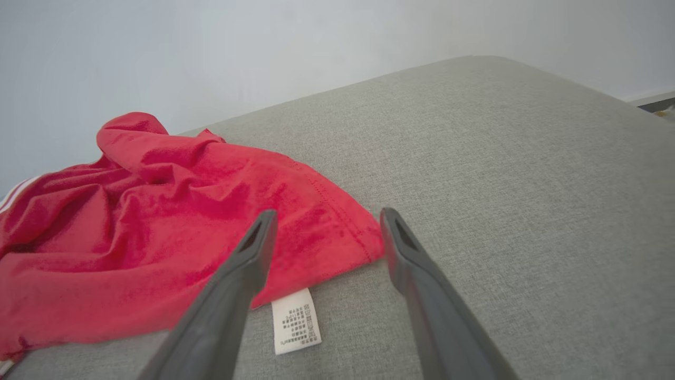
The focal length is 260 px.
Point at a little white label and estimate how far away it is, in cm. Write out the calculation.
Location: (295, 322)
Opposite edges: (286, 296), (299, 349)
Apparent span = √((299 - 286)² + (349 - 296)²) = 55 px
Real span ≈ 3.2 cm
Distance = focal length × real span / apparent span = 260 × 3.2 / 55 = 15.1 cm
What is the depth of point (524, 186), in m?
0.180
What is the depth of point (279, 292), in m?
0.162
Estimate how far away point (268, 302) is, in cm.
16.1
